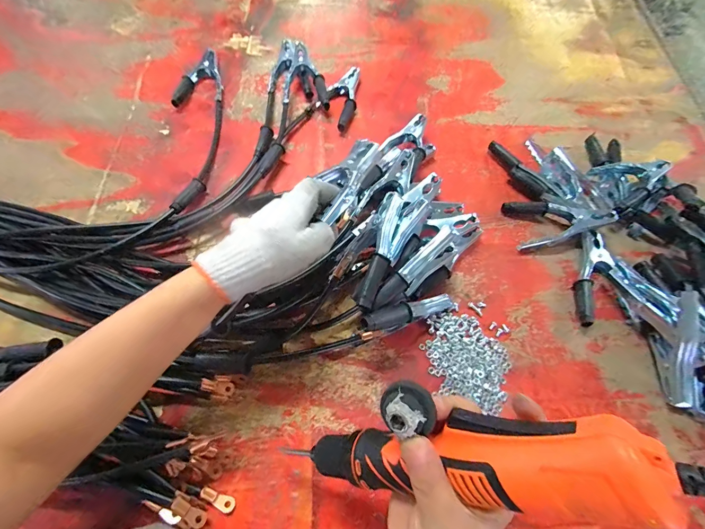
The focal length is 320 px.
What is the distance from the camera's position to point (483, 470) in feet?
0.576

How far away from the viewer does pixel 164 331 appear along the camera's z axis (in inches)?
9.88

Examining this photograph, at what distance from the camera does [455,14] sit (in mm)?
731

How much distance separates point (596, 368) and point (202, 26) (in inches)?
37.48

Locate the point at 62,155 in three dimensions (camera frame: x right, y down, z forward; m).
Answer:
(-0.480, -0.182, 0.538)

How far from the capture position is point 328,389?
15.56 inches

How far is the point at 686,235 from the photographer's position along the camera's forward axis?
1.518ft

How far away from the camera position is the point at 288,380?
394 mm

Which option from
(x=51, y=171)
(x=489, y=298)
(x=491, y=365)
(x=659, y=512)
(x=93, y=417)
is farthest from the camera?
(x=51, y=171)

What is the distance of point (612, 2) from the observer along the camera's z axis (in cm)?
77.7

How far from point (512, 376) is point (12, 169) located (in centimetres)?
82.6

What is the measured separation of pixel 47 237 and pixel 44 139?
0.836ft

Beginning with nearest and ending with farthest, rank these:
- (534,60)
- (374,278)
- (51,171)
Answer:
(374,278)
(51,171)
(534,60)

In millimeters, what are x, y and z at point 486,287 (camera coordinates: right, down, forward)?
(187, 32, 453)

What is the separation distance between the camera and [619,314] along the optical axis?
1.466 feet

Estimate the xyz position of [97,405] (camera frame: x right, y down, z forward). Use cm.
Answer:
(-18.6, 10.2, 23.6)

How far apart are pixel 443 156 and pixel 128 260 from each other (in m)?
0.510

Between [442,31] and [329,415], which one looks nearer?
[329,415]

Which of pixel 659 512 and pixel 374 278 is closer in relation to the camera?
pixel 659 512

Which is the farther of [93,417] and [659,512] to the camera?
[93,417]

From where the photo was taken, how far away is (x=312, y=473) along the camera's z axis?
357mm

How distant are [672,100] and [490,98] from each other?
37.1cm

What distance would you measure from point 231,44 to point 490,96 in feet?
1.753
